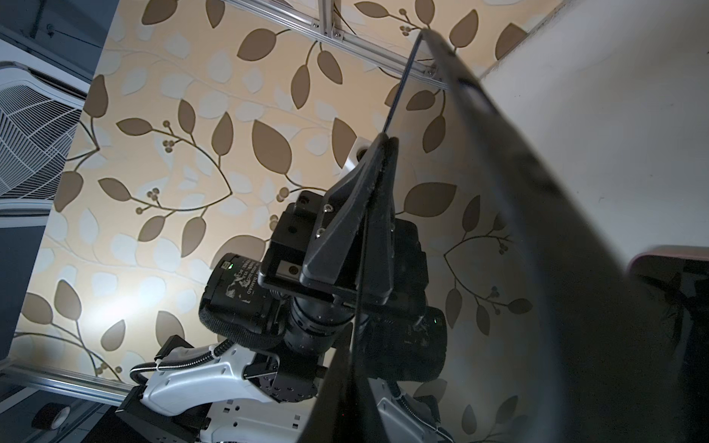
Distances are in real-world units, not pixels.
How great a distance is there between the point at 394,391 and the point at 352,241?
7.8 cm

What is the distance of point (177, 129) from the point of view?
0.689 metres

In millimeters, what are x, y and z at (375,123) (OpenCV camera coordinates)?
(64, -268, 732)

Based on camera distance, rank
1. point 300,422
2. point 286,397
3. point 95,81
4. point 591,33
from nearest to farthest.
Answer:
point 286,397 → point 591,33 → point 300,422 → point 95,81

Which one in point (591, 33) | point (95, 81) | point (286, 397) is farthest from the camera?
point (95, 81)

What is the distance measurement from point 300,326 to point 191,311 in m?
0.655

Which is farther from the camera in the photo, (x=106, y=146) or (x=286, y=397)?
(x=106, y=146)

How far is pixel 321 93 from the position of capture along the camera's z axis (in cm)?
71.6

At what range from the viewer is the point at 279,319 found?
22.6 centimetres

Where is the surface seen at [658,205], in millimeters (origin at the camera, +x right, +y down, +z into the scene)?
(252, -12, 199)

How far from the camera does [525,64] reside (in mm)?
444

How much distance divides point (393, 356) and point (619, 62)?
394 millimetres

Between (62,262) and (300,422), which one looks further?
(62,262)

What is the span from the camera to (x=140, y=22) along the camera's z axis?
2.204 feet

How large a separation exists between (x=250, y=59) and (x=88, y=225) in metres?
0.579

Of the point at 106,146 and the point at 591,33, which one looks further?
the point at 106,146

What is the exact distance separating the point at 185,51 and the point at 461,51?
719 mm

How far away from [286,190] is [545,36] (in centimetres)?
63.5

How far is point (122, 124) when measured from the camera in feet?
2.225

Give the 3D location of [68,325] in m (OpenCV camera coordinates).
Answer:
(-0.727, 0.247, 0.691)

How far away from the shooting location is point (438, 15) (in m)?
0.533

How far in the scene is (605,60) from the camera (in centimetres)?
28.3

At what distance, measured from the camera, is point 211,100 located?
2.274 ft
